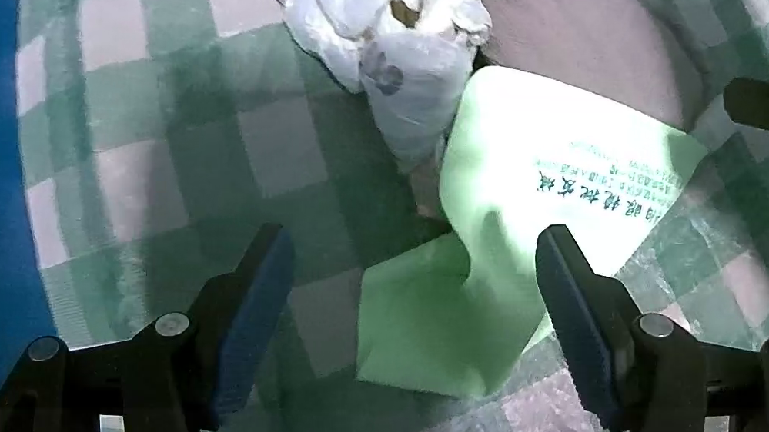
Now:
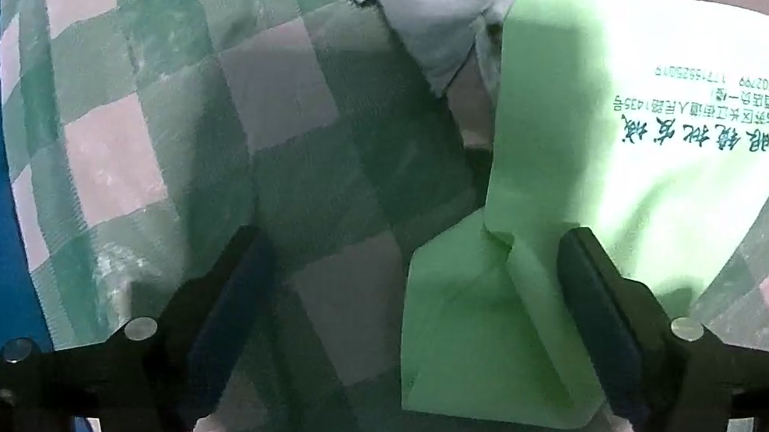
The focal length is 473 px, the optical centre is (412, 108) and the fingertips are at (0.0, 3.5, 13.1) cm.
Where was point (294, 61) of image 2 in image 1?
[297, 131]
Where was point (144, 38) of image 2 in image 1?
[173, 89]
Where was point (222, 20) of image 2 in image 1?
[242, 87]
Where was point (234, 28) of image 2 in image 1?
[251, 96]
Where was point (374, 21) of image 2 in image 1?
[358, 108]
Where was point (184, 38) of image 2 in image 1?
[208, 96]
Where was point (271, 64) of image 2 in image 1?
[278, 130]
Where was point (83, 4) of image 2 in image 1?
[117, 46]
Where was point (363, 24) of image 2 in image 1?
[353, 110]
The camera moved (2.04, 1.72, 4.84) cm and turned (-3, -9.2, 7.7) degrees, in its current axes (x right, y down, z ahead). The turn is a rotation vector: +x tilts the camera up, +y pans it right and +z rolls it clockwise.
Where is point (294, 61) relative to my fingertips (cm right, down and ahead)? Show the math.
Match in image 1: (297, 131)
Lens distortion: small
Corrected for the turn = (297, 131) rotated by (3, 9.2, -7.7) degrees = (377, 116)
Disparity in x = 377 − 294 = 83 px
Pixels from centre = 377 − 412 = -35 px
Depth = (focal length × move right − pixels from centre × move ahead) ÷ disparity = (473 × 2.04 − (-35) × 4.84) ÷ 83 = (964.92 − (-169.4)) ÷ 83 = 1134.32 ÷ 83 = 13.7 cm
Right of the camera = (x − centre x) × depth ÷ focal length = (294 − 412) × 13.7 ÷ 473 = -3.4 cm
Down from the camera = (y − centre y) × depth ÷ focal length = (61 − 108) × 13.7 ÷ 473 = -1.4 cm
Offset = (right, down, depth) − fingertips = (-3.4, -1.4, 13.7) − (0.0, 3.5, 13.1) = (-3.4, -4.9, 0.6) cm
Between the fingers? no
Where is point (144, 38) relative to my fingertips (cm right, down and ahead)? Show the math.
Match in image 1: (173, 89)
Lens distortion: too large to triangulate
Depth ≈ 13.6 cm
Right of the camera ≈ -8.8 cm
Down from the camera ≈ -2.3 cm
Offset = (right, down, depth) − fingertips = (-8.8, -2.3, 13.6) − (0.0, 3.5, 13.1) = (-8.8, -5.8, 0.5) cm
Between the fingers? no
